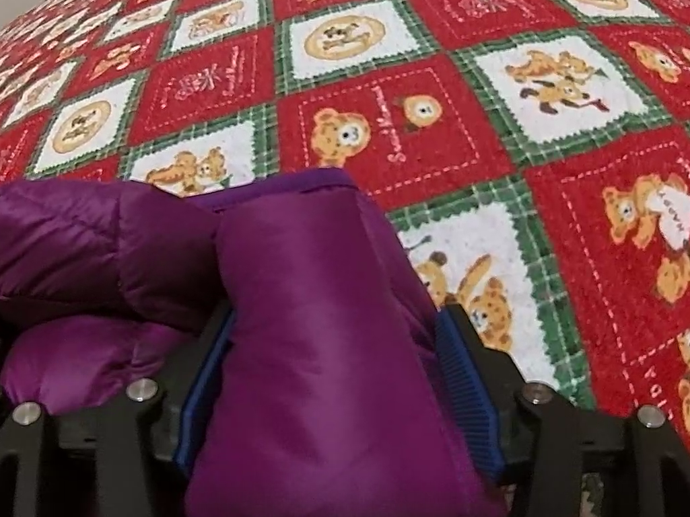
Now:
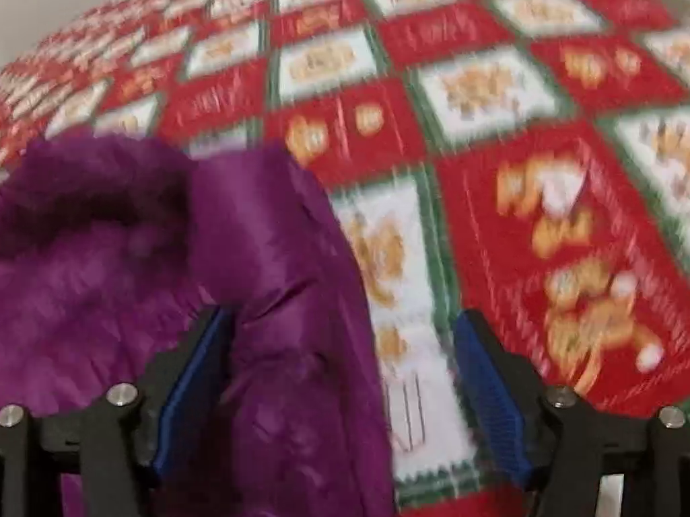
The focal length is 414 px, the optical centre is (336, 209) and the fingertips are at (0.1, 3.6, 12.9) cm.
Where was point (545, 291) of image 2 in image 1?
[678, 351]
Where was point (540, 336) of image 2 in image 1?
[676, 407]
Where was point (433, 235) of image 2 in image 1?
[543, 281]
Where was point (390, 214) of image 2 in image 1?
[481, 251]
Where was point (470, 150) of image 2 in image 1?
[565, 159]
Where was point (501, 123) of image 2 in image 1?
[591, 122]
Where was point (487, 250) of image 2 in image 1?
[609, 300]
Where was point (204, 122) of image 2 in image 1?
[197, 107]
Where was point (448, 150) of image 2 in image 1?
[538, 158]
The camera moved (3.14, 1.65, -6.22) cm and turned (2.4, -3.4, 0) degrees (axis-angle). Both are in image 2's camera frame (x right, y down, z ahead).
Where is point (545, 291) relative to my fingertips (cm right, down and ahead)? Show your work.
In image 1: (678, 351)
Lens distortion: too large to triangulate
Depth by eye ≈ 14.5 cm
Right of the camera ≈ 8.2 cm
Down from the camera ≈ 3.2 cm
Offset = (right, down, depth) − fingertips = (8.2, 3.2, 14.5) − (0.1, 3.6, 12.9) = (8.1, -0.4, 1.6) cm
Between the fingers? no
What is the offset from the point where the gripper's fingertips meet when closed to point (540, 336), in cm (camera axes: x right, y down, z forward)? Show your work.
In image 1: (676, 407)
Lens distortion: too large to triangulate
Depth by eye ≈ 13.5 cm
Right of the camera ≈ 7.6 cm
Down from the camera ≈ 4.7 cm
Offset = (right, down, depth) − fingertips = (7.6, 4.7, 13.5) − (0.1, 3.6, 12.9) = (7.5, 1.1, 0.6) cm
Between the fingers? no
